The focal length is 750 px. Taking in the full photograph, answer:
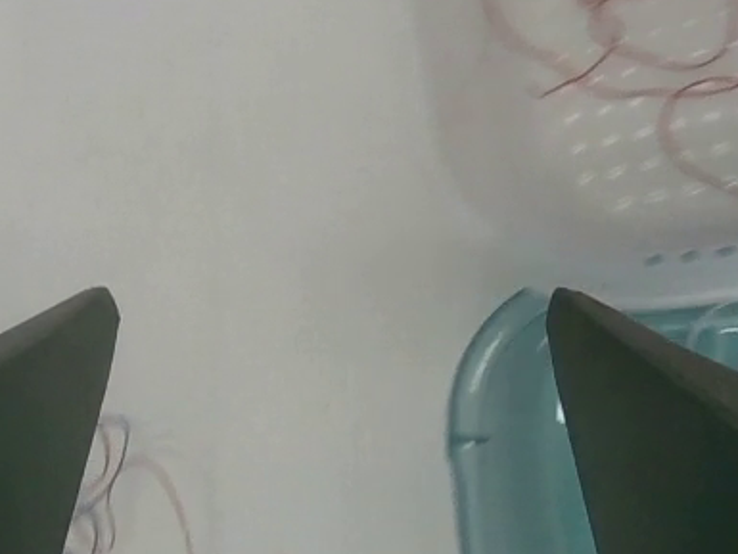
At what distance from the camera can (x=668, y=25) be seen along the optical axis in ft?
1.35

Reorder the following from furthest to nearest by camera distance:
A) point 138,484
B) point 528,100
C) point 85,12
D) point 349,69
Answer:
point 85,12, point 138,484, point 349,69, point 528,100

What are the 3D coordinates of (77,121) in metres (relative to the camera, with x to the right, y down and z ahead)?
(-0.231, -0.123, 0.574)

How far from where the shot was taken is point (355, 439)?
47.2 cm

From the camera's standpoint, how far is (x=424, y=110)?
46.7 cm

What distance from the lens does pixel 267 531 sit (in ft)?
1.61

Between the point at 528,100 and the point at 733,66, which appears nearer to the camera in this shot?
the point at 733,66

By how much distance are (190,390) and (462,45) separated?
0.29 metres

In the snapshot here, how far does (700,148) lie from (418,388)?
0.681 feet

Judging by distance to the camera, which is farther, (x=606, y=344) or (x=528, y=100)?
(x=528, y=100)

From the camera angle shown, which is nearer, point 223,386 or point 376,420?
point 376,420

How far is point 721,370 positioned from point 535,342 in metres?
0.27

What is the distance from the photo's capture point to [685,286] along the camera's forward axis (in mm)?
377

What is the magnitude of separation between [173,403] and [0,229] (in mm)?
221

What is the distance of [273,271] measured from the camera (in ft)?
1.64

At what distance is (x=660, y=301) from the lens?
382mm

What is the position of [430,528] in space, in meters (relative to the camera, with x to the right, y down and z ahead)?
(0.035, 0.147, 0.451)

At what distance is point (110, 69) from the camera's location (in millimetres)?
566

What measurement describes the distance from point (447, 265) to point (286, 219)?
11.6 centimetres

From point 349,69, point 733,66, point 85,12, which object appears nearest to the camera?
point 733,66

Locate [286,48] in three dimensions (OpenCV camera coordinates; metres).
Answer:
(-0.057, -0.158, 0.508)

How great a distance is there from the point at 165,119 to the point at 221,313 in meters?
0.15

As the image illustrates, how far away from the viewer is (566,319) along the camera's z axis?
14.6 centimetres
